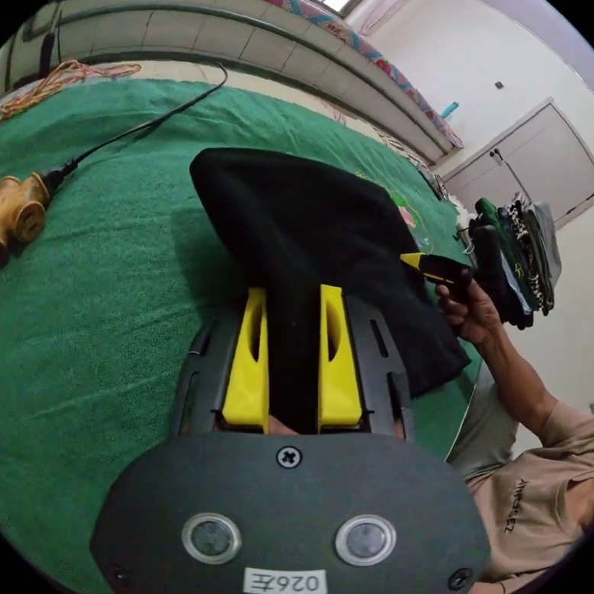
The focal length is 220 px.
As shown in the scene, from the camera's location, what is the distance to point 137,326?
137mm

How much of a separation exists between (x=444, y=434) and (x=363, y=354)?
0.340 m

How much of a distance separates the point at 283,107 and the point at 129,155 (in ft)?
1.131

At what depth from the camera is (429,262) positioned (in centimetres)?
26.7

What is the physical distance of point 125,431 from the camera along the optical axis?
4.14 inches

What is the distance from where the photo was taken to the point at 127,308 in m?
0.136

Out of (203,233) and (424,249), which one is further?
(424,249)

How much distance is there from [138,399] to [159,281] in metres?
0.093

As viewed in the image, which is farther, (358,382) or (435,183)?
(435,183)

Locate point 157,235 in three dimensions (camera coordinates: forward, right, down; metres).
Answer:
(0.168, -0.126, -0.055)

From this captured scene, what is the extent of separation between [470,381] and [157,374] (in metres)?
0.544

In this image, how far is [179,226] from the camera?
0.182m

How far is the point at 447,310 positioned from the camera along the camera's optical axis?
277 mm

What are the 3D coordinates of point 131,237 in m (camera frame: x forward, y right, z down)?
(0.154, -0.146, -0.052)

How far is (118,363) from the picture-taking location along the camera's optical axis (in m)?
0.120

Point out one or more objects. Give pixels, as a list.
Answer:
- tan plug adapter (5, 212)
- orange cord (37, 95)
- green bed cover (78, 315)
- black pants (308, 216)

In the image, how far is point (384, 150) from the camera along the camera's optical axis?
574 mm
